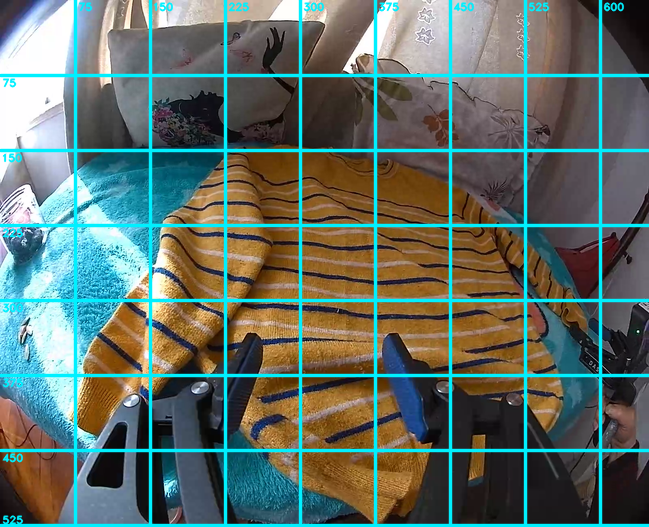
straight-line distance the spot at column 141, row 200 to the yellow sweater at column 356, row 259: 30.1 centimeters
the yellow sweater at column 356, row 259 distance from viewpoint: 25.7 centimeters
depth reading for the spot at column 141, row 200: 27.1 centimeters
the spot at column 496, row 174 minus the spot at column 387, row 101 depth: 8.2 centimeters
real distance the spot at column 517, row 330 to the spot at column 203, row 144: 58.2 centimeters
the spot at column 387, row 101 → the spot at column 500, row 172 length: 31.3 centimeters
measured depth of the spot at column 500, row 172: 43.6 centimeters
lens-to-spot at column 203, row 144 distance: 38.8 centimeters
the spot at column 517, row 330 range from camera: 22.9 centimeters
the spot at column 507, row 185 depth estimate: 47.8 centimeters
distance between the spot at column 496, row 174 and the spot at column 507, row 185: 7.6 centimeters
